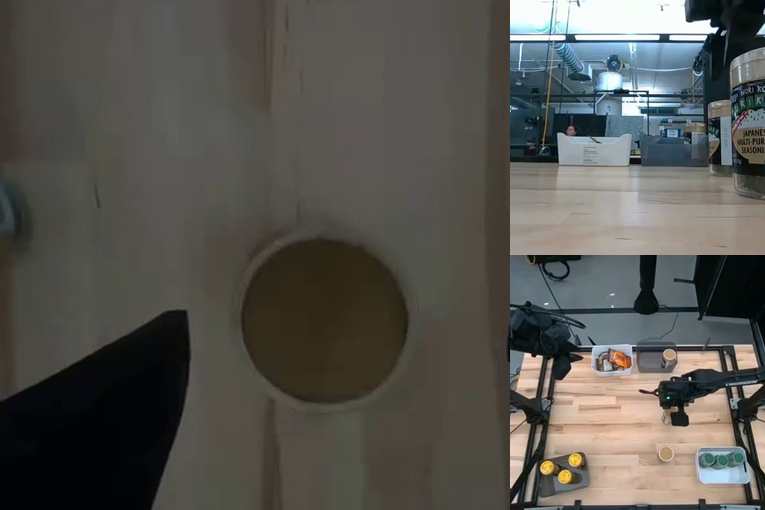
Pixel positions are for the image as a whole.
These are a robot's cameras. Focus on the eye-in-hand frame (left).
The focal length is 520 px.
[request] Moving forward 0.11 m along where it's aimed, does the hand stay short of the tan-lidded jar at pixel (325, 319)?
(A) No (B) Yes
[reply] A
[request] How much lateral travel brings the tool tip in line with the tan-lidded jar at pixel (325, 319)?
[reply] Left by 0.006 m.
